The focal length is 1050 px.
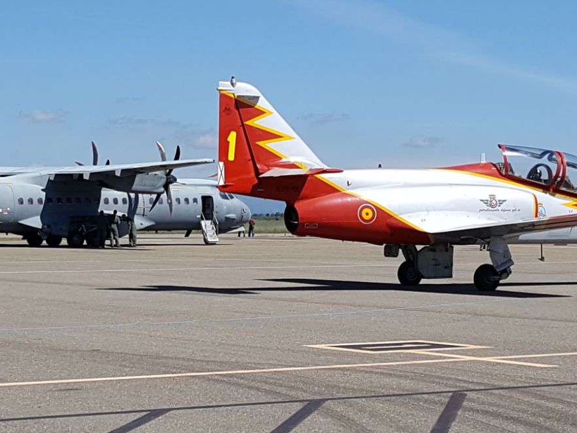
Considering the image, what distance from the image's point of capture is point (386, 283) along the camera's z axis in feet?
80.5

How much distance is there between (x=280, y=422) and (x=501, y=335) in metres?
6.70

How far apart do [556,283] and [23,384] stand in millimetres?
17996

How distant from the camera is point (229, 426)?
7.53 metres

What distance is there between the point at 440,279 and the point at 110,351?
47.2ft

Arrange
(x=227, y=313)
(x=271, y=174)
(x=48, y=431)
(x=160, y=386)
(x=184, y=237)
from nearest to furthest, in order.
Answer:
(x=48, y=431), (x=160, y=386), (x=227, y=313), (x=271, y=174), (x=184, y=237)

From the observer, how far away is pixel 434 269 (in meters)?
22.9

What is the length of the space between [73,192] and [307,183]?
28497mm

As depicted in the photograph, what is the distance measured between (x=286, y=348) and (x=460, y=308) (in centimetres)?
653

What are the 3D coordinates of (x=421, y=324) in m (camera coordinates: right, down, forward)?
(1.91, 1.56, 15.18)

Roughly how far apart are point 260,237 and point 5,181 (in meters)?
31.2

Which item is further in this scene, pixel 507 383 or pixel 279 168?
pixel 279 168

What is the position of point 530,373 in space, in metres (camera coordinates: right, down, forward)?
(2.35, 1.52, 10.23)

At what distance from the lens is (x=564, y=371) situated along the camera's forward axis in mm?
10445

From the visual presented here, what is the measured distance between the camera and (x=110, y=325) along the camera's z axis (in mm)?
14608

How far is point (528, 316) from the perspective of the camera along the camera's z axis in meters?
16.4

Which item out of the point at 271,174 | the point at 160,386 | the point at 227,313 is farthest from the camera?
the point at 271,174

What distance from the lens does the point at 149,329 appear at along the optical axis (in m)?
14.0

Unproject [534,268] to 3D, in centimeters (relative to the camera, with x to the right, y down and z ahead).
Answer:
(754, 158, 3234)

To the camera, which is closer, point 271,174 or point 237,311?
point 237,311

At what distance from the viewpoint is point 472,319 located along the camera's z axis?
16.0 m

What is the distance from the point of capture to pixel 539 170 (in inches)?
885
